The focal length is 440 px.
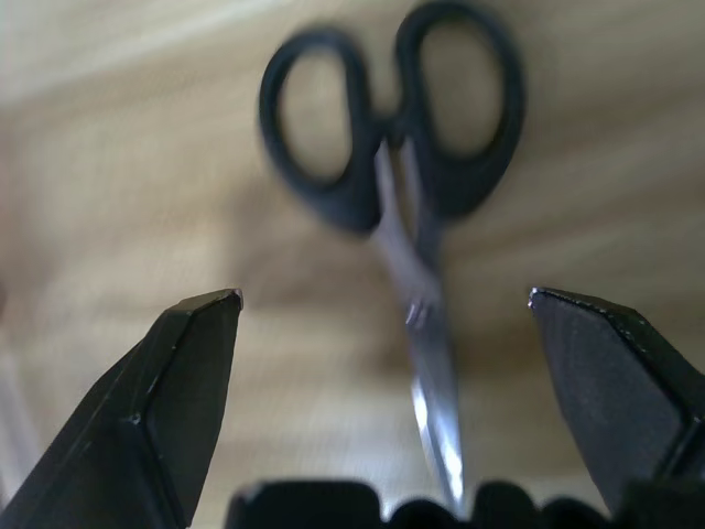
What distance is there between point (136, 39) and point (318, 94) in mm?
60

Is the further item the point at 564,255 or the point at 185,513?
the point at 564,255

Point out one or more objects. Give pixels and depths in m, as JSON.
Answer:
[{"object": "black-handled scissors", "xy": [401, 220], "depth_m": 0.109}]

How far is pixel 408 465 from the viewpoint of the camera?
0.114m

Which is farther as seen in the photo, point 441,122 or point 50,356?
point 50,356

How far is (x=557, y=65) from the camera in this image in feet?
0.331

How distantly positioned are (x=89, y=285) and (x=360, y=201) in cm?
9.1

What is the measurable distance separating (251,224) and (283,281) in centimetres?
1.8

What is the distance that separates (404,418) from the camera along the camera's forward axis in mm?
113

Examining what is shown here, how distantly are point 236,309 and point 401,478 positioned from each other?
0.064 meters

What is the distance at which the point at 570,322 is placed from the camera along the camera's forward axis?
0.089 m

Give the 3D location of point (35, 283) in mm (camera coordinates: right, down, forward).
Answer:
(-103, 6, 140)

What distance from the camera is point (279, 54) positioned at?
4.47 inches

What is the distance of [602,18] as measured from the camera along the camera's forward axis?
0.098 meters

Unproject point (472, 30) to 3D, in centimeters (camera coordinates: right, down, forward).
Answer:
(2.9, -5.7, 10.3)

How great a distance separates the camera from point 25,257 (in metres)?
0.139

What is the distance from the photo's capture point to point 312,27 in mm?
113

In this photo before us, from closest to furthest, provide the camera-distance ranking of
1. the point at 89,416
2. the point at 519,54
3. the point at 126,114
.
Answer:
the point at 89,416 < the point at 519,54 < the point at 126,114
